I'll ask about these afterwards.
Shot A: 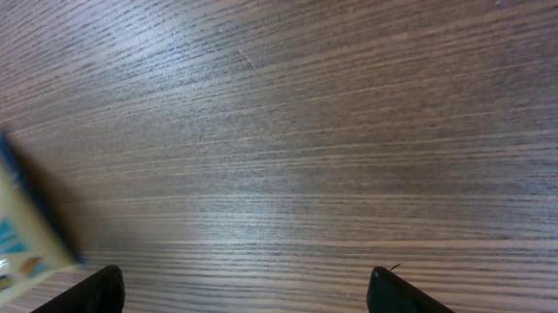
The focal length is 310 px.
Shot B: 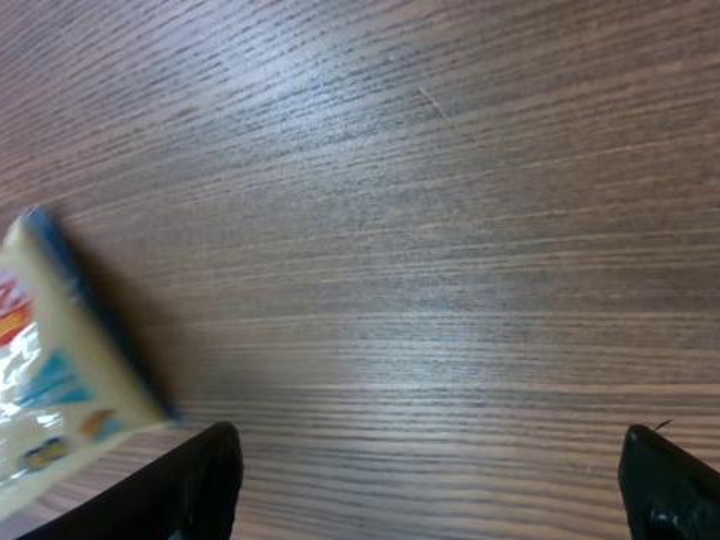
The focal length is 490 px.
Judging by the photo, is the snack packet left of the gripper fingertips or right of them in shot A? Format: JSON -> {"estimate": "left"}
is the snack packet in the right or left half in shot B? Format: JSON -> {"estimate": "left"}
